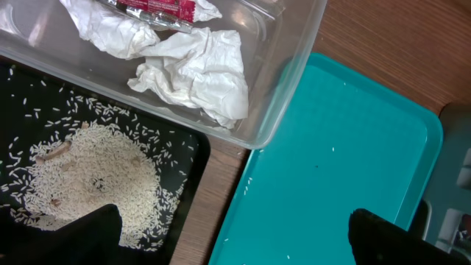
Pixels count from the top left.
What's the distance to the black tray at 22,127 from the camera position? I need it in cm. Number only.
Answer: 26.7
Left of the end effector or right of it, where's the black tray?
Answer: left
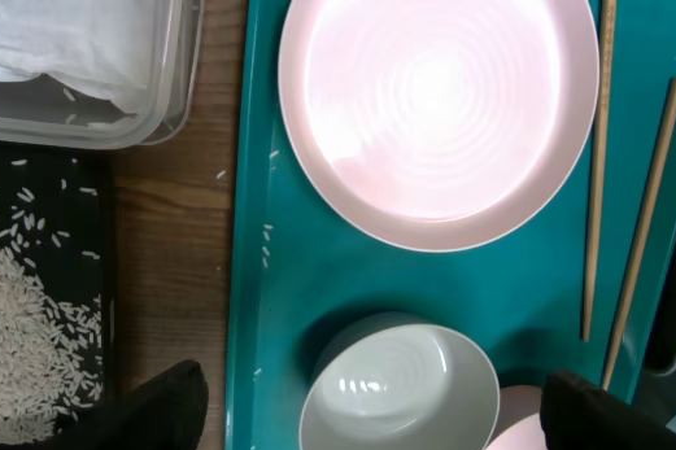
What's the distance to the plate at 440,88 from the camera position? I need it in cm. Number only.
Answer: 24.7
Left of the end effector or right of it, where's the plate at 440,88?
Answer: right
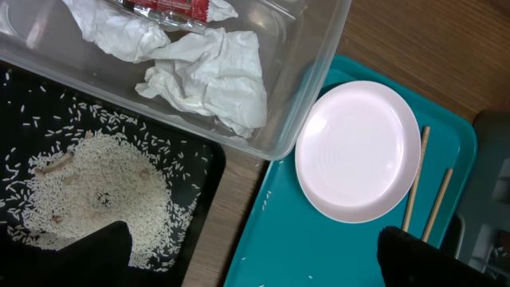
What's the distance to the black tray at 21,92 from the camera position? I need it in cm. Number only.
Answer: 26.1
Left of the end effector or right of it, where's the plate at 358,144?
Answer: right
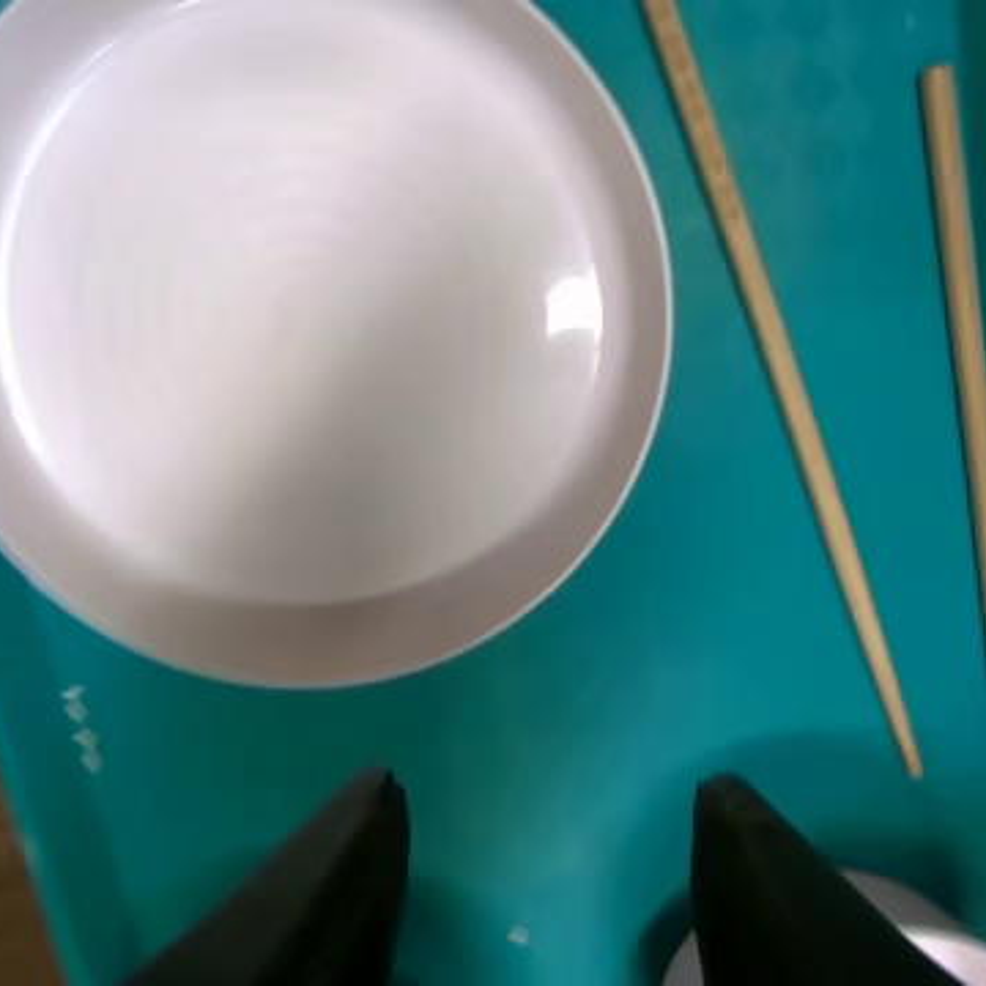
What's the distance to the plate at 286,277 from the camera position? I need it in cm. Number only.
Answer: 23.2
Left of the end effector or right of it, where's the plate at 286,277?
Answer: left
